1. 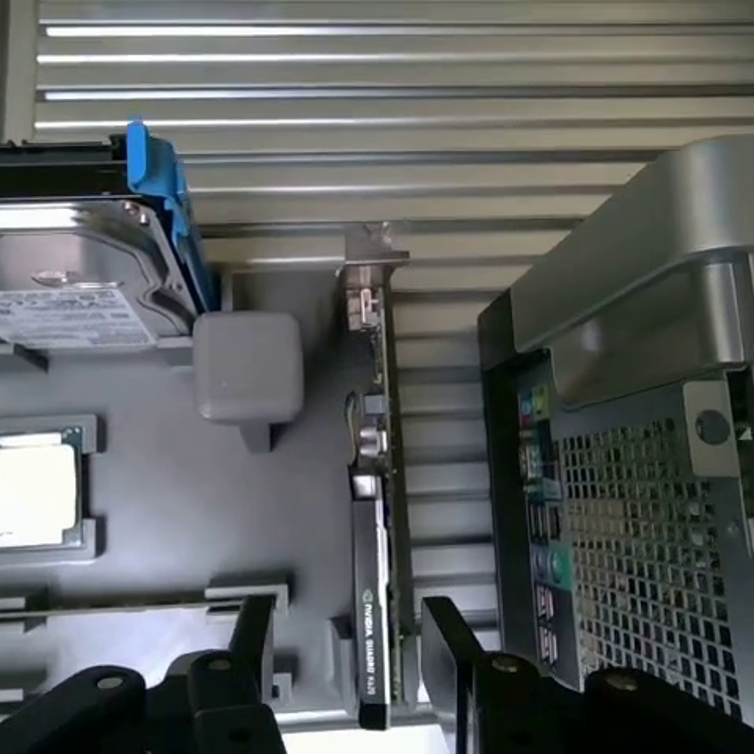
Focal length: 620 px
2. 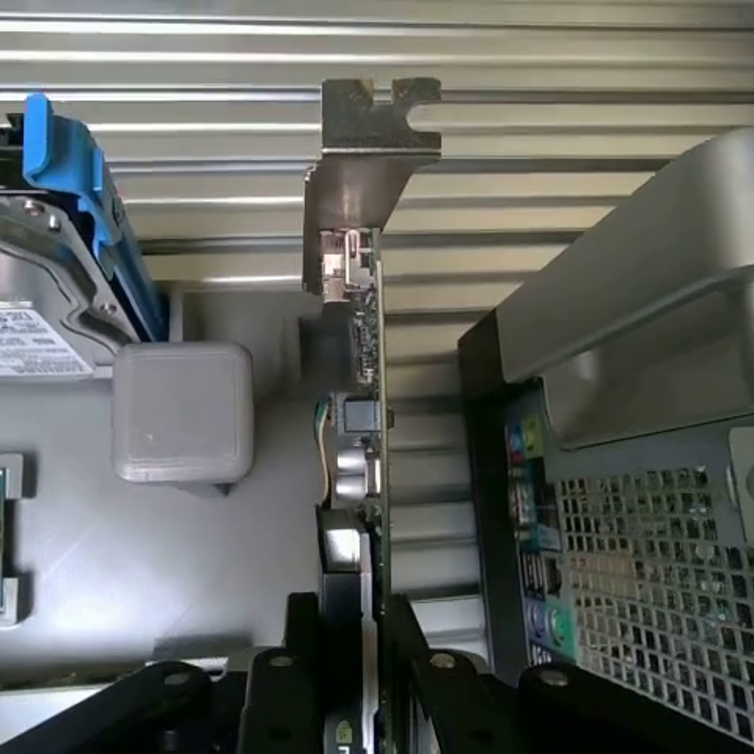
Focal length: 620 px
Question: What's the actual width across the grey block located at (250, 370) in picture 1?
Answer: Looks like 2.8 cm.

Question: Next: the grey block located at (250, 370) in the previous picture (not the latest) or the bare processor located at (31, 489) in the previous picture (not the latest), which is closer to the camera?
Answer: It looks like the grey block is nearer.

